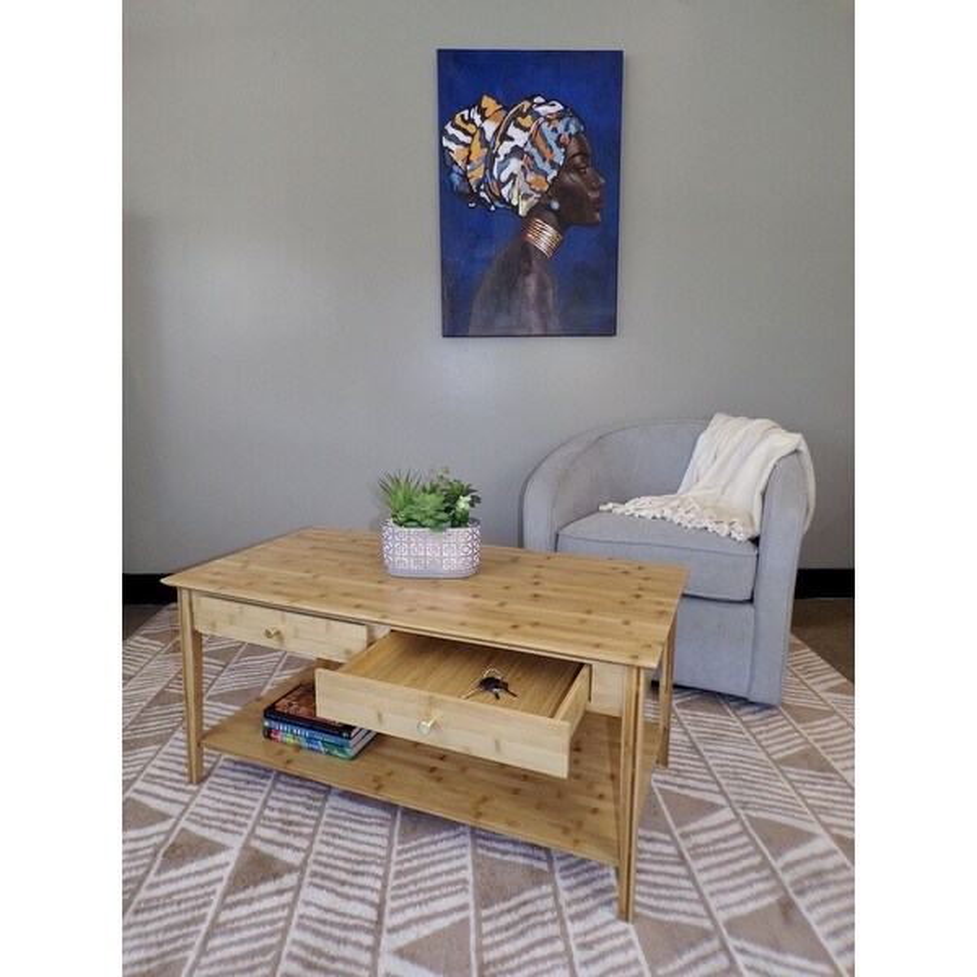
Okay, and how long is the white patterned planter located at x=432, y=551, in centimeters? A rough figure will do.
21 cm.
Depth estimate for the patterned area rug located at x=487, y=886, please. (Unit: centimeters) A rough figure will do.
165 cm.
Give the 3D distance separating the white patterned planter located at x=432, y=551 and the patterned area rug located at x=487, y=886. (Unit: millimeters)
654 mm.
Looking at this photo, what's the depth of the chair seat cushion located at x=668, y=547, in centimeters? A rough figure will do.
230 cm.
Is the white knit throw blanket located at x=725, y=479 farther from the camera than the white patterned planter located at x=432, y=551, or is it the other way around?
The white knit throw blanket.
